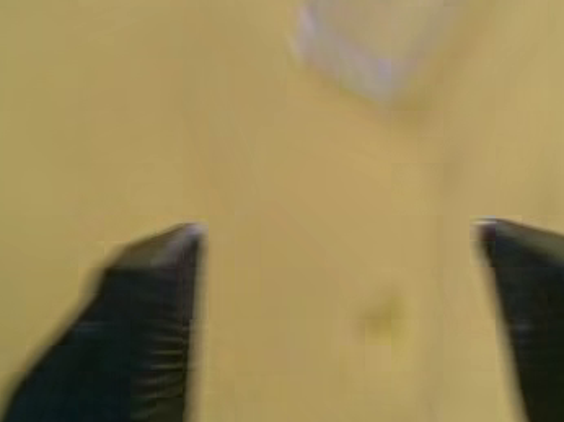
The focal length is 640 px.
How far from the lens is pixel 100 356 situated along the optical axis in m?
0.066

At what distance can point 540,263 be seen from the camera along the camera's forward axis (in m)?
0.079

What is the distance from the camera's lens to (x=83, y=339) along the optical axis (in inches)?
2.66

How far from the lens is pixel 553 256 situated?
7.7 centimetres

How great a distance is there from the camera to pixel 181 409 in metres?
0.080
